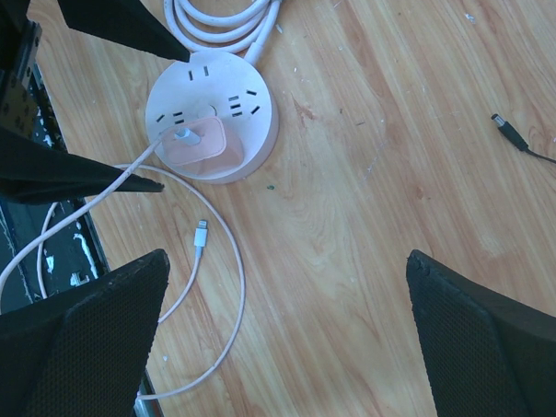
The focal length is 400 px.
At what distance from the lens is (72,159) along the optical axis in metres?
0.204

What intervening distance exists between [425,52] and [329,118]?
9.2 cm

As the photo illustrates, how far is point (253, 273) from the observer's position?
0.322 meters

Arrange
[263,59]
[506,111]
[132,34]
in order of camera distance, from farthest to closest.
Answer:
[263,59] → [506,111] → [132,34]

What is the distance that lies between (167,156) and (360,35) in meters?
0.182

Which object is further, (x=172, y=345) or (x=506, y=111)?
(x=172, y=345)

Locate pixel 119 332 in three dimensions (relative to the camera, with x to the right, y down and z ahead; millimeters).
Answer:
(-44, 34, 112)

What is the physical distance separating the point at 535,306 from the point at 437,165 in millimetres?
128

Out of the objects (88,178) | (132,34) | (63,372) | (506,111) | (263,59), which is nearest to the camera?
(63,372)

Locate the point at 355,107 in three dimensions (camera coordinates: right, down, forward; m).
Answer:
(0.063, -0.081, 0.313)

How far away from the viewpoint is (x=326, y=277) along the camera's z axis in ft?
1.023

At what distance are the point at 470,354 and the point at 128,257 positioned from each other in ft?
1.001

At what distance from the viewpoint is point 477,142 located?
0.295 meters

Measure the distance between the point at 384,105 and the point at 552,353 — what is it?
27.4 cm

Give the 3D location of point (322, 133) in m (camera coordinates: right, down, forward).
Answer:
(0.036, -0.061, 0.317)

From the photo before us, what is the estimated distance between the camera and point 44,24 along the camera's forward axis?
0.366 m

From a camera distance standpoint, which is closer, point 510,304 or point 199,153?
point 510,304

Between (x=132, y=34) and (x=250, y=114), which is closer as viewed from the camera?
(x=132, y=34)

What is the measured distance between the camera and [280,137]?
1.061 feet

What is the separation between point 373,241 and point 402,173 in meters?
0.058

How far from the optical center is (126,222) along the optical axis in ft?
1.127

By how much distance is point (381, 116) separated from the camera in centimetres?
30.9

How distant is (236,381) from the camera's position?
1.053 ft
